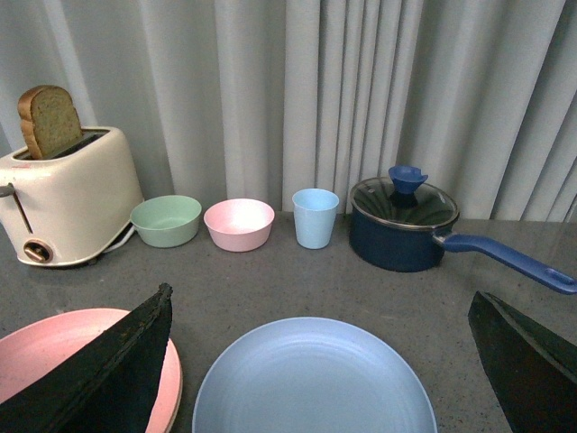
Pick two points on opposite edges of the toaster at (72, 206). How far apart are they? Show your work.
Real size ≈ 15.7 cm
Opposite edges: (55, 155), (90, 260)
Apparent size = √((90 - 55)² + (260 - 155)²) = 111 px
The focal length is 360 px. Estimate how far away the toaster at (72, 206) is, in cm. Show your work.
Depth = focal length × real size / apparent size = 360 × 15.7 / 111 = 50.9 cm
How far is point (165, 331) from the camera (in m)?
0.094
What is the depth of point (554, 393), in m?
0.073
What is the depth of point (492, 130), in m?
0.602
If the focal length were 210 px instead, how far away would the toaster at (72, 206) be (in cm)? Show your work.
Depth = focal length × real size / apparent size = 210 × 15.7 / 111 = 29.7 cm
